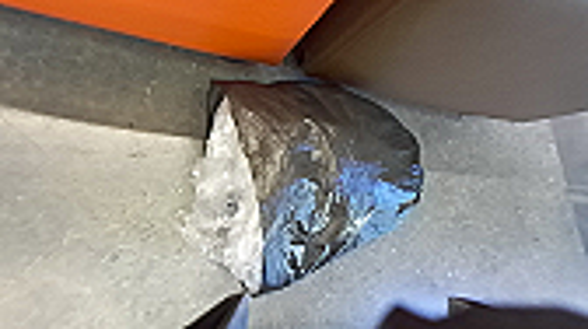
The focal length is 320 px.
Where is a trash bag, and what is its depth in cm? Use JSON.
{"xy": [309, 173], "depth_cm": 39.4}
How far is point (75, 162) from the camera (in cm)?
47.9
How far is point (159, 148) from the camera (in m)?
0.527
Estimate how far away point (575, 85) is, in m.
0.555
